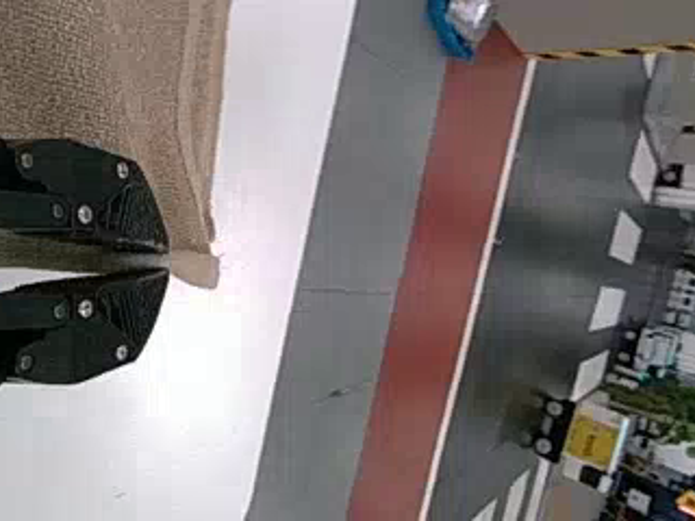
distance camera point (120,450)
Tell me briefly.
The scene depth at point (120,450) is 0.26 meters.
distance camera point (66,469)
Tell me briefly.
The scene depth at point (66,469) is 0.24 meters.
distance camera point (363,278)
Tell me briefly.
The scene depth at point (363,278) is 1.83 meters.
distance camera point (544,272)
Tell me briefly.
The scene depth at point (544,272) is 3.78 meters.
distance camera point (531,378)
Tell me briefly.
The scene depth at point (531,378) is 4.17 meters.
distance camera point (344,237)
Tell me briefly.
The scene depth at point (344,237) is 1.67 meters.
